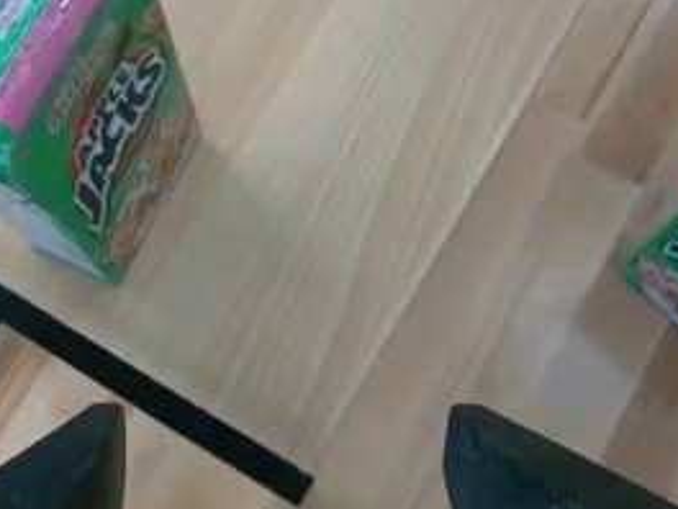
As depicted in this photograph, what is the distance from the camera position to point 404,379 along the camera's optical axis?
456 mm

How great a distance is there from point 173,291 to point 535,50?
0.569 feet

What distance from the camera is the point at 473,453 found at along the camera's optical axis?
0.098 m

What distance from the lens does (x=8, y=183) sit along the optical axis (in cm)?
21.5

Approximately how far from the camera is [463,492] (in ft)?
0.334

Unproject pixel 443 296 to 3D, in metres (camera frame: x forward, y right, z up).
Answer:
(0.471, 0.055, -0.024)

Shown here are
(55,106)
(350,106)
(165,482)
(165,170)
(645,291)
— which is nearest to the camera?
(55,106)

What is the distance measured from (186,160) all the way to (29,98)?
123 mm

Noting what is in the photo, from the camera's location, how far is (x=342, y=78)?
34.4 centimetres

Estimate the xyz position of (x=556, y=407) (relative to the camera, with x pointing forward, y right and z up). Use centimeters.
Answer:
(45.3, 11.2, -8.1)

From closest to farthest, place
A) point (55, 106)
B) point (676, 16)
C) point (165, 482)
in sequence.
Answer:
point (55, 106) → point (165, 482) → point (676, 16)

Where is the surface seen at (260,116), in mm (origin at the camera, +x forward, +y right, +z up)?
(338, -33, 55)

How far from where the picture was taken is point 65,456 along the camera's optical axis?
83 millimetres

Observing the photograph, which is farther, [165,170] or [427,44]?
[427,44]

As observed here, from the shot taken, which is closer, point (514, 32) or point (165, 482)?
point (514, 32)

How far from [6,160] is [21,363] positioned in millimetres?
275

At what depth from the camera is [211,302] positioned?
314mm

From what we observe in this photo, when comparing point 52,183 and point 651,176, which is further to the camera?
point 651,176

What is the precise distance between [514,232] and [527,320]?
50 millimetres

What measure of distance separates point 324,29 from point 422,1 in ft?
0.137

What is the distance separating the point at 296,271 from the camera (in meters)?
0.319

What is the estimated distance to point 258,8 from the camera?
0.352 metres
